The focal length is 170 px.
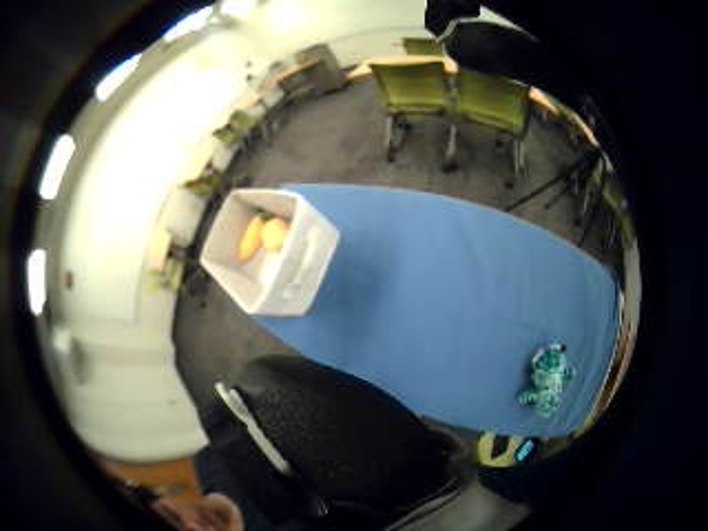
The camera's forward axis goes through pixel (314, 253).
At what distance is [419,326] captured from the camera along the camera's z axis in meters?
0.286

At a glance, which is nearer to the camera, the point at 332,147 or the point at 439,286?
the point at 439,286

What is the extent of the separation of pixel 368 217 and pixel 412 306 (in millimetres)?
225

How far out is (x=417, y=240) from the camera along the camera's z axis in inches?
12.99

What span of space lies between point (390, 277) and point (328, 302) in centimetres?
15.0

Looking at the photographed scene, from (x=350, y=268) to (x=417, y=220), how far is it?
0.186 metres

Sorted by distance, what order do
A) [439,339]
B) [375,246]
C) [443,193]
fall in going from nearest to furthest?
[439,339], [375,246], [443,193]

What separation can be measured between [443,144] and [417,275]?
141.7 centimetres

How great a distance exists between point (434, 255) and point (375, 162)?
50.37 inches

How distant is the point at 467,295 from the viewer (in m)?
0.251

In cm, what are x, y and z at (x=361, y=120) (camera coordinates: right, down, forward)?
(51.0, -145.6, 152.5)

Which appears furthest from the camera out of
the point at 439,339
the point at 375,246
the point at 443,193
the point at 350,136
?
the point at 350,136

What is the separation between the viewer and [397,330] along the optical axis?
30.5 cm

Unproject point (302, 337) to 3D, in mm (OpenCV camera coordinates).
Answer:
(-32, 208, 401)

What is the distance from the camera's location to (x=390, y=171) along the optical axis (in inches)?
47.10

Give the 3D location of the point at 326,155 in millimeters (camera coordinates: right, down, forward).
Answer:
(119, -1004, 1601)

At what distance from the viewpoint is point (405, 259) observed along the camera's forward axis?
1.091 feet

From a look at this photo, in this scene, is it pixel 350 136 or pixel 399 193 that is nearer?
pixel 399 193

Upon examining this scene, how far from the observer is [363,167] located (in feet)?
4.372

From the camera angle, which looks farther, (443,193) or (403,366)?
(443,193)

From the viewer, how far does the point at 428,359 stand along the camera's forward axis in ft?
0.849

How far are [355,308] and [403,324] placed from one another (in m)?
0.107

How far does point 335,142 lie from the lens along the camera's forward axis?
1.604 metres
